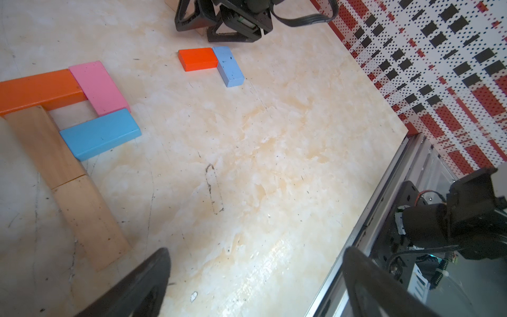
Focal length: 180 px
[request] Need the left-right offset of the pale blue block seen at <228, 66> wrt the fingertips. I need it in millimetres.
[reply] left by 42
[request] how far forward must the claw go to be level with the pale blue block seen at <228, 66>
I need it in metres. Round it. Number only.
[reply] 0.24
